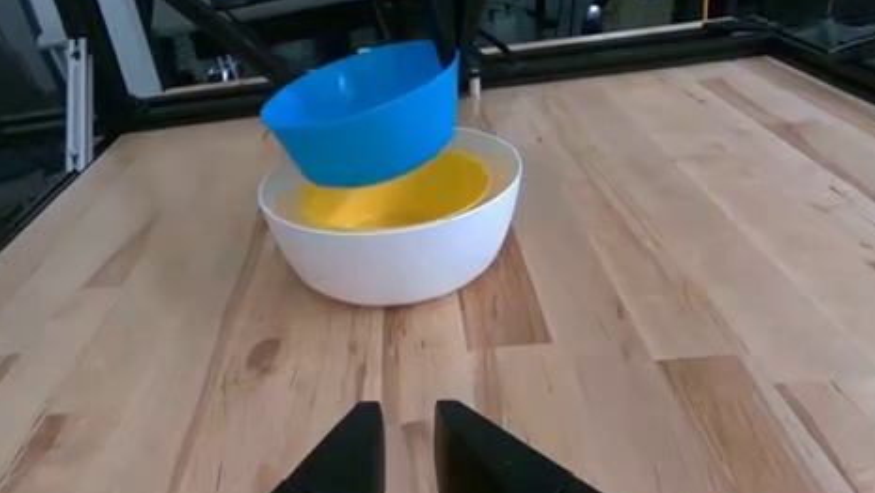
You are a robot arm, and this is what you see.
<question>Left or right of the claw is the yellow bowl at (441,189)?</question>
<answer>Right</answer>
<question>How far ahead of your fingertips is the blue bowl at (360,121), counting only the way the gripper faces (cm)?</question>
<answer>22.9 centimeters</answer>
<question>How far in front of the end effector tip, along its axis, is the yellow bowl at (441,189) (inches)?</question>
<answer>12.4 inches</answer>
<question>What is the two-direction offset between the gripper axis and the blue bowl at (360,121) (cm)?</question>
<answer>Left 0.7 centimeters, up 4.2 centimeters</answer>
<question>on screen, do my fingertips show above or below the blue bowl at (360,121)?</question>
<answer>Below</answer>
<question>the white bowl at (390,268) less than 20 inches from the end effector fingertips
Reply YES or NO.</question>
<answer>YES</answer>
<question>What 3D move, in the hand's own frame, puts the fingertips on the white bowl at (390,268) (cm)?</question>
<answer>Right 0.9 centimeters, down 3.2 centimeters, forward 21.7 centimeters</answer>
